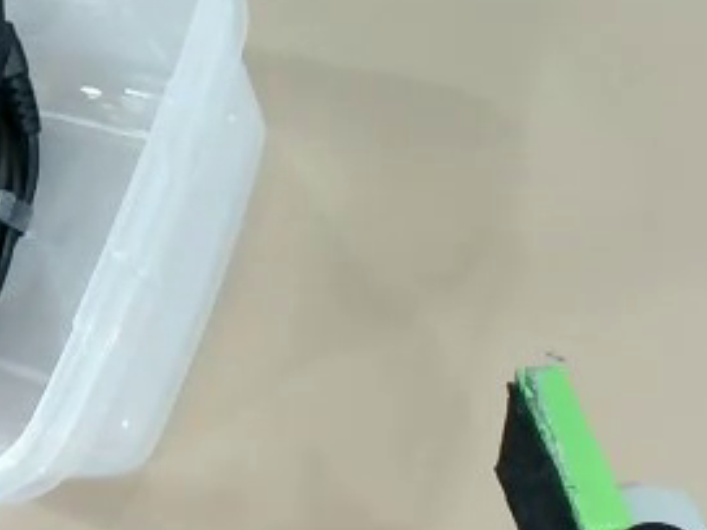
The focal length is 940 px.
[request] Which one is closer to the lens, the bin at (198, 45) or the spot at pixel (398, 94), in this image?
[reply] bin at (198, 45)
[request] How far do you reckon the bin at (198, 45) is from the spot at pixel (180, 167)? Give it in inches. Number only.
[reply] 1.6
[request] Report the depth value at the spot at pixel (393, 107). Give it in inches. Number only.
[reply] 15.8
